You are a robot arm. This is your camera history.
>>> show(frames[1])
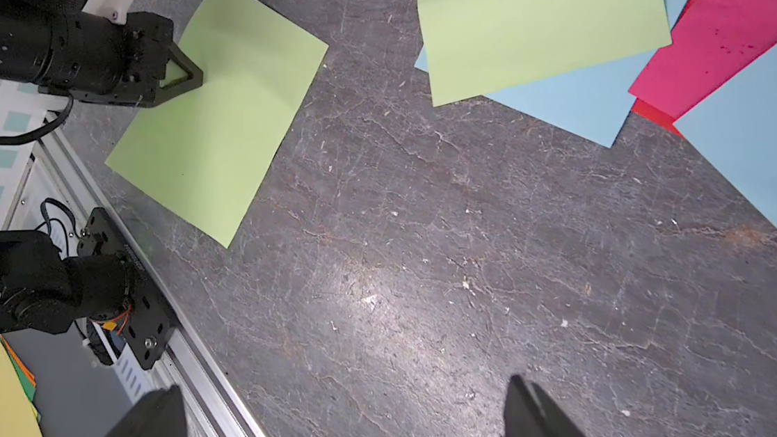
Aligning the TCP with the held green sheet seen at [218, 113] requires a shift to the left.
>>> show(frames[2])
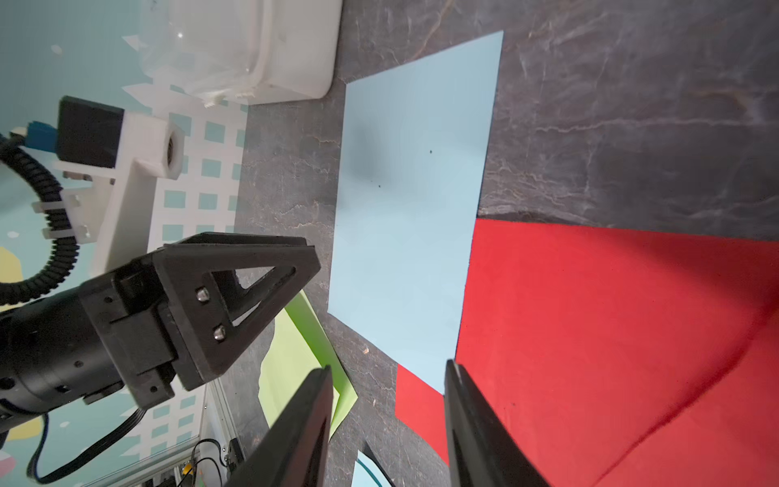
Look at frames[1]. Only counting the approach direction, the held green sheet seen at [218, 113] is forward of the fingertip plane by 15.6 inches.
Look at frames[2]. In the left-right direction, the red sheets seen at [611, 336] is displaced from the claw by 4.0 inches to the right.
